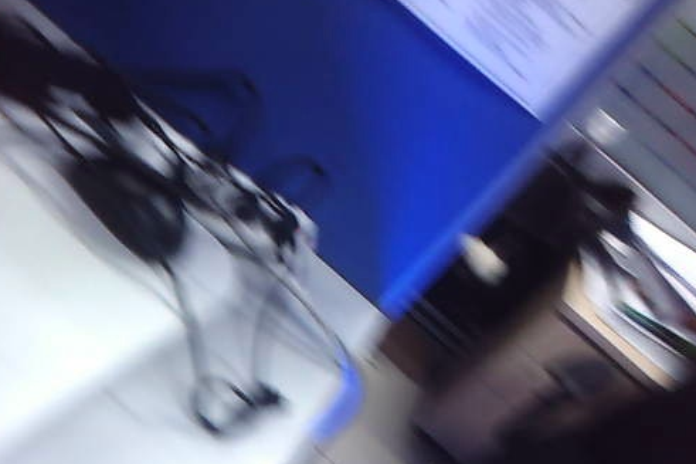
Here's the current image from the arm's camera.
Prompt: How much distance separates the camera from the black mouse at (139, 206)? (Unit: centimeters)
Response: About 44.8cm from the camera.

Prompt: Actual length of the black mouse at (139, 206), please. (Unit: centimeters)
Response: Approximately 9.4cm.

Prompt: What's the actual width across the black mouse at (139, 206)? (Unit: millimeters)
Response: Approximately 57mm.

